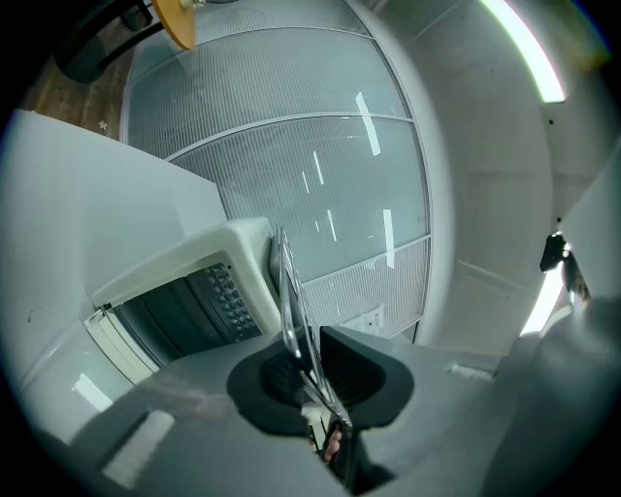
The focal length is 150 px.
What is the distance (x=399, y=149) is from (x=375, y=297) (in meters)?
1.282

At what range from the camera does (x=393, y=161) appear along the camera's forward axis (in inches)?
37.76

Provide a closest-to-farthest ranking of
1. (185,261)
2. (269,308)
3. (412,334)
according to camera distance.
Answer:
(185,261)
(269,308)
(412,334)

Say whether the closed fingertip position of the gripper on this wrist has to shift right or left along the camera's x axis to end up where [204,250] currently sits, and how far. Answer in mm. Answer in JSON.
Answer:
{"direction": "left", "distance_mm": 90}

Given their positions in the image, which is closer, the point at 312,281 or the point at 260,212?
the point at 260,212

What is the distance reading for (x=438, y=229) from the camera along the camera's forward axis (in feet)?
4.121

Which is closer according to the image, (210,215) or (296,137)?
(210,215)

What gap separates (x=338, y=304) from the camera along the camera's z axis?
1124 millimetres

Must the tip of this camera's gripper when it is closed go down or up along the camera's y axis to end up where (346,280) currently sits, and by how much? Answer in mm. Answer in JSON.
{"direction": "down", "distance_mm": 174}

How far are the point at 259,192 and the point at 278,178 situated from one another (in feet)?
0.475

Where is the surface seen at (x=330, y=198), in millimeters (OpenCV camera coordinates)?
(105, -337, 914)

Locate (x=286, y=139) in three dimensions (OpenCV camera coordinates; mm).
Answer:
(-168, -680, 759)

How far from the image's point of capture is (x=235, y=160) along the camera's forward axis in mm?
722

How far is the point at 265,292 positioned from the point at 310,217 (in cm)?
83.0

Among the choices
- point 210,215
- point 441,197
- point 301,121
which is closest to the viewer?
point 210,215

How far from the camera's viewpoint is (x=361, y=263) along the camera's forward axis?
1.085m

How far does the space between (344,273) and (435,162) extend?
142.0 centimetres

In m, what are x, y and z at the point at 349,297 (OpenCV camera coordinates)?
(0.289, 0.383, 1.136)

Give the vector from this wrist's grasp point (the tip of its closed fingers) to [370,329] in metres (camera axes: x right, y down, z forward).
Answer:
(0.553, 0.742, 1.199)

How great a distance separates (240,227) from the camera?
4.05 inches

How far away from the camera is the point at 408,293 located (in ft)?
4.386

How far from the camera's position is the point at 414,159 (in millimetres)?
1004

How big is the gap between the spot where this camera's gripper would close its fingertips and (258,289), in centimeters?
5.7

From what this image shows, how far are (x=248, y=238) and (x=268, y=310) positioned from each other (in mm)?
68

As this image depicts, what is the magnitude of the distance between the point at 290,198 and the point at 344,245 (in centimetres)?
48.4

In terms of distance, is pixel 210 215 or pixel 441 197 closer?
pixel 210 215

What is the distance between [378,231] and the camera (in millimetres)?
1063
